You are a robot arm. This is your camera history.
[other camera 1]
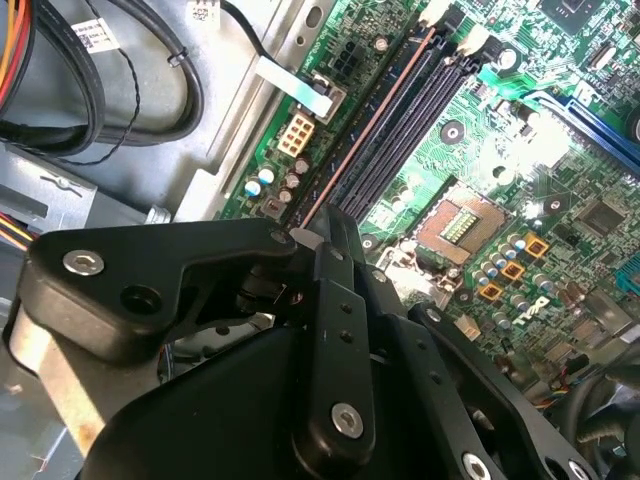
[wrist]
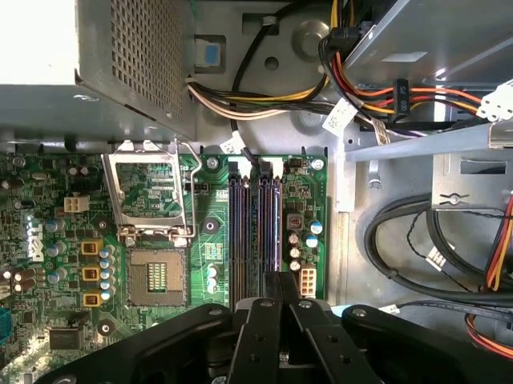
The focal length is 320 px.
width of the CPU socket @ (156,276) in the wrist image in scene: 40 mm
